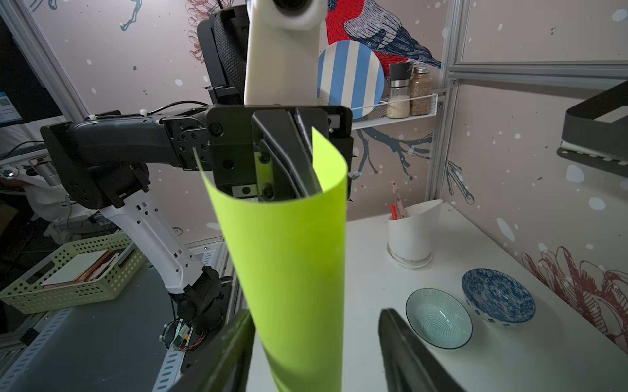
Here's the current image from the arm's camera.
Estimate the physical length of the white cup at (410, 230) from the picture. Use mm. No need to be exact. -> about 162 mm
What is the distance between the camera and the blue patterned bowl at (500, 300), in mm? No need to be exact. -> about 473 mm
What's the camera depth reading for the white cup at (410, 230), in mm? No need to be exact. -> about 526 mm
